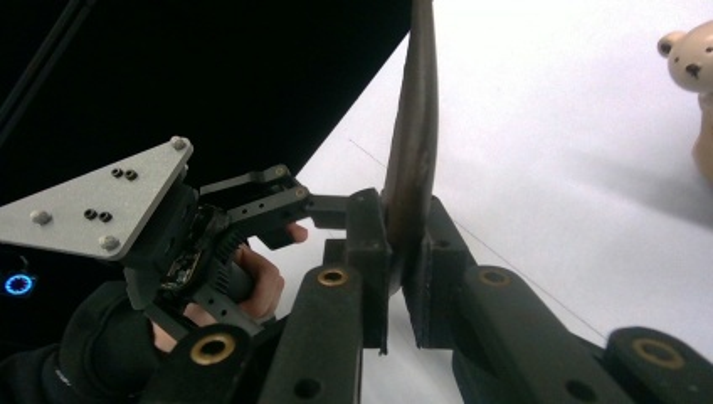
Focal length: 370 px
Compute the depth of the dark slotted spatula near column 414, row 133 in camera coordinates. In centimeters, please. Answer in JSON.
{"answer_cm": 7.5}
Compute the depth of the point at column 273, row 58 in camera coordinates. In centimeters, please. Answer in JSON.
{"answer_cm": 102.6}
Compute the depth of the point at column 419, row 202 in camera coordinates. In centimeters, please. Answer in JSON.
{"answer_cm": 7.9}
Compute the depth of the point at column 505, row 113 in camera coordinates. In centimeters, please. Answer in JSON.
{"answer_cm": 30.9}
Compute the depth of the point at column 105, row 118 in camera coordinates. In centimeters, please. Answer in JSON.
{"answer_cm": 89.0}
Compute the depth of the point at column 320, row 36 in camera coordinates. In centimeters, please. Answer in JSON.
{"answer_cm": 107.1}
